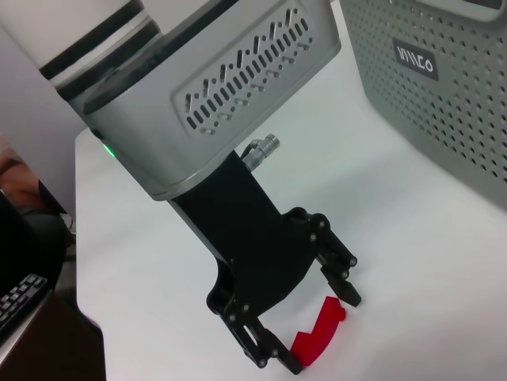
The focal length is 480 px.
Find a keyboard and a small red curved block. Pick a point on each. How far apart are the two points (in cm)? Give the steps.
Keyboard: pixel (21, 299), depth ≈ 80.4 cm
Small red curved block: pixel (309, 345), depth ≈ 32.2 cm
Difference across the image ≈ 43.2 cm
Depth difference = 80.4 − 32.2 = 48.2 cm
Total distance = √(difference across the image² + depth difference²) = √(43.2² + 48.2²) = 64.7 cm
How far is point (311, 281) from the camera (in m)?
0.368
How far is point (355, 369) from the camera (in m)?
0.304
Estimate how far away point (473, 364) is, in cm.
28.0
